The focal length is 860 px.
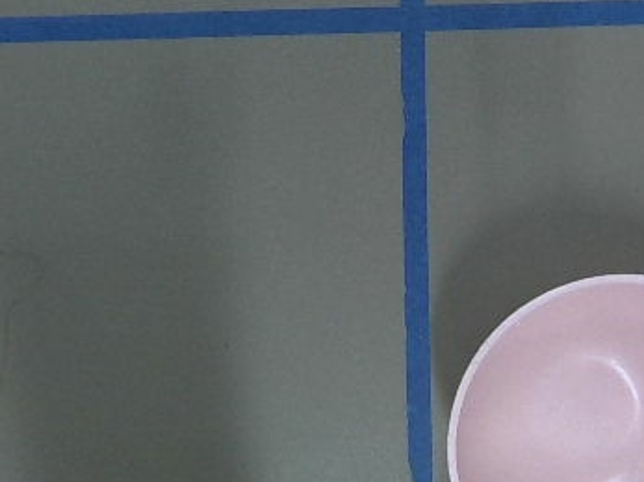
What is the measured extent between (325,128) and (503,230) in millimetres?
84

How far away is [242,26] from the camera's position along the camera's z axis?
0.351 meters

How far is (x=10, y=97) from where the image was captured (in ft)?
1.161

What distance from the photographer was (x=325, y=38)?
1.150 ft

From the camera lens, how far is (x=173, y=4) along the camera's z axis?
35.2cm

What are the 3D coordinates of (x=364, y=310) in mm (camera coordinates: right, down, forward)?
(18, 29, 352)

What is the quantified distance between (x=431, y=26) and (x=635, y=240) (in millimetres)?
121

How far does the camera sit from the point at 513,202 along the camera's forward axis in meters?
0.350

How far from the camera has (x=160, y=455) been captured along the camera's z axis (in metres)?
0.354

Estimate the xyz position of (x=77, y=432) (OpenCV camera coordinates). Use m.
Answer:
(-0.102, 0.080, 0.355)

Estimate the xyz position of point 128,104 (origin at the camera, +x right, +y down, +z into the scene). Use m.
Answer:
(-0.078, -0.055, 0.353)

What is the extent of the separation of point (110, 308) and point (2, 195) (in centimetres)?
6.4

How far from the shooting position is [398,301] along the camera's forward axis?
1.153 ft

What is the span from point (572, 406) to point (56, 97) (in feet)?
0.799

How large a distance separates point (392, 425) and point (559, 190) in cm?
11.9

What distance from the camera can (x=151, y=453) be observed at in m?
0.354

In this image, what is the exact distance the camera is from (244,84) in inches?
13.84

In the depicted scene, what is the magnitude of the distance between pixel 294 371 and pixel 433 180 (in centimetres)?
9.7
